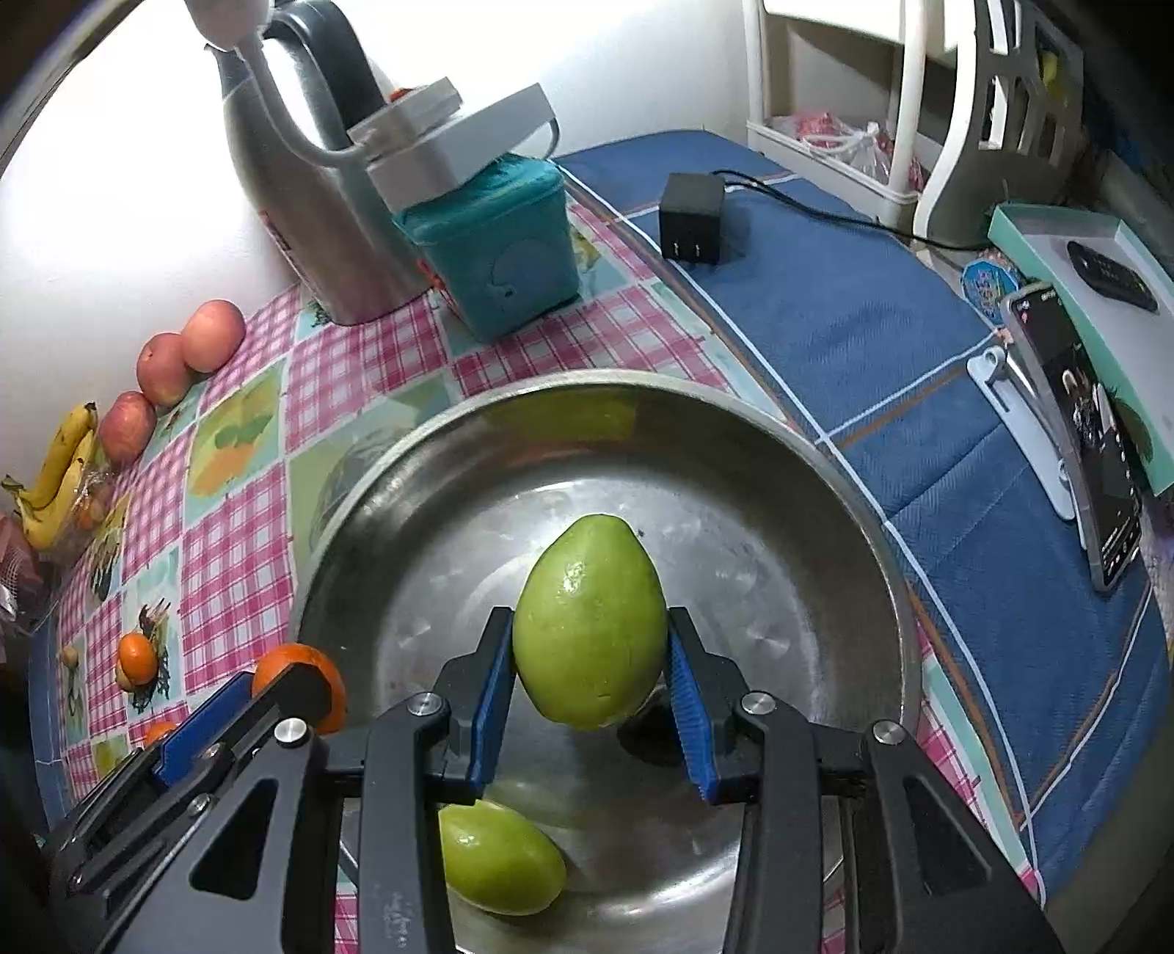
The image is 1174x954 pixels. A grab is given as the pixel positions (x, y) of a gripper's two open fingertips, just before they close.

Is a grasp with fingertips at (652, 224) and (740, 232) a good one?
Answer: Yes

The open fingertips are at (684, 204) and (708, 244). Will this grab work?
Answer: No

